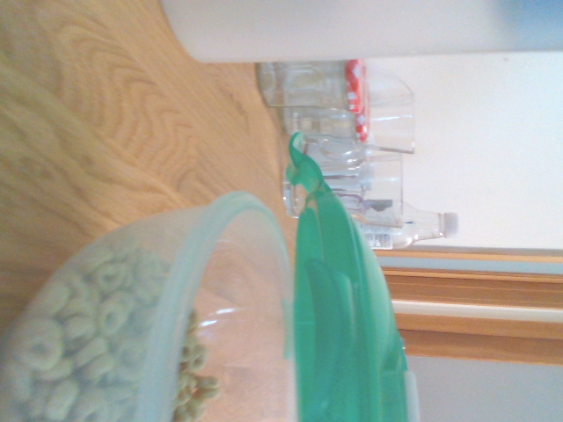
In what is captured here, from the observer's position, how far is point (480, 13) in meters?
0.258

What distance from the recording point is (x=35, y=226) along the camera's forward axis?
0.215 m

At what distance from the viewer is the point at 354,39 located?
11.28 inches

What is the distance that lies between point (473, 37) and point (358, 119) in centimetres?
28.6

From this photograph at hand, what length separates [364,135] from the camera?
0.577m

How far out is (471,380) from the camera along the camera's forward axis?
1.859 meters

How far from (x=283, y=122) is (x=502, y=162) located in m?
0.463

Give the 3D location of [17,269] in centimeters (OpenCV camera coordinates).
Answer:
(-10.1, 2.4, 20.5)

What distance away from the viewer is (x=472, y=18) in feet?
0.860

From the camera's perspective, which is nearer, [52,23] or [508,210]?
[52,23]

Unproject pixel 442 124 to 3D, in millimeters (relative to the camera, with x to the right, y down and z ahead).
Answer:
(250, -127, 838)

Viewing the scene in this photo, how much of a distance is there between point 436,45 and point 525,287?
1.633 metres

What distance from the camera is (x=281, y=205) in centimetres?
59.9

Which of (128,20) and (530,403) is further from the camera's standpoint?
(530,403)

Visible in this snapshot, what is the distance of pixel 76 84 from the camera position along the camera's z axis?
0.781 ft

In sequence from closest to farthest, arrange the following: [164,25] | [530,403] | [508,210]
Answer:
[164,25] < [508,210] < [530,403]

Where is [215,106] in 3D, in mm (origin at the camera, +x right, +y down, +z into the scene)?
(-50, -73, 395)

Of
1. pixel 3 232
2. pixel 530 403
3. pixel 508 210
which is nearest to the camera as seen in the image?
pixel 3 232

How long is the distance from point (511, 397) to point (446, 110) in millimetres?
1382

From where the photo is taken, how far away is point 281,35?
0.294 meters

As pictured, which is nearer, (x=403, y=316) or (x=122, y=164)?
(x=122, y=164)

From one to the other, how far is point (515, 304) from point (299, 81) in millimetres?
1467

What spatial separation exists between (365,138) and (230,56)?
28.8 cm
